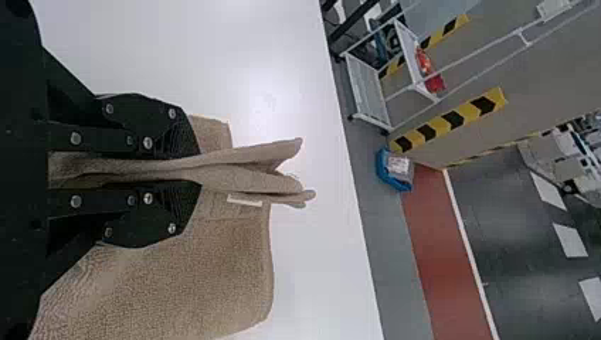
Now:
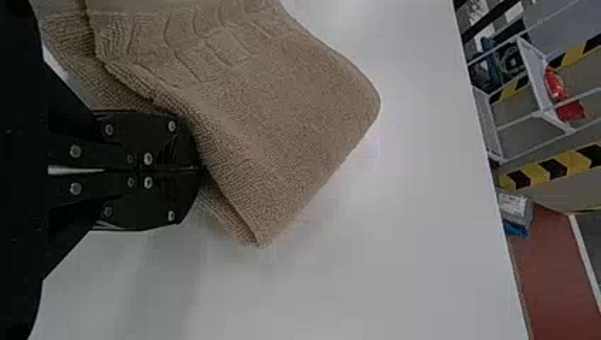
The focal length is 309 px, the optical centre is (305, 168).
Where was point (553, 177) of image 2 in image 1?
[427, 140]
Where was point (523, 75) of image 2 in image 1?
[401, 54]
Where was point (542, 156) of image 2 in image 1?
[418, 123]
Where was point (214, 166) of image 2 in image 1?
moved
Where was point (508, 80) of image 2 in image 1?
[391, 57]
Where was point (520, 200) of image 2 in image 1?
[405, 161]
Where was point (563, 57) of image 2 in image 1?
[430, 39]
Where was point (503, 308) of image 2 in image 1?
[348, 225]
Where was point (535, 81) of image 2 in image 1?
[409, 59]
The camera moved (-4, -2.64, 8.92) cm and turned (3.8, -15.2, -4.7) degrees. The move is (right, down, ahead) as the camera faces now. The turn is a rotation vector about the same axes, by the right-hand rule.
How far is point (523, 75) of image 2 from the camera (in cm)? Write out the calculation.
In image 1: (401, 54)
Lens distortion: small
Without the rotation = (401, 54) rotated by (-3.8, 15.2, 4.7) degrees = (508, 76)
Disparity in x = 508 − 523 = -15 px
Pixels from centre = 508 − 305 = 203 px
Depth = (focal length × move right − pixels from centre × move ahead) / disparity = (309 × (-4) − 203 × 8.92) / (-15) = (-1236 − 1810.76) / (-15) = -3046.76 / (-15) = 203.1 cm
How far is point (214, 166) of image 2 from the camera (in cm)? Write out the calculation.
In image 1: it moved, so can't triangulate
Depth by eye ≈ 20.0 cm
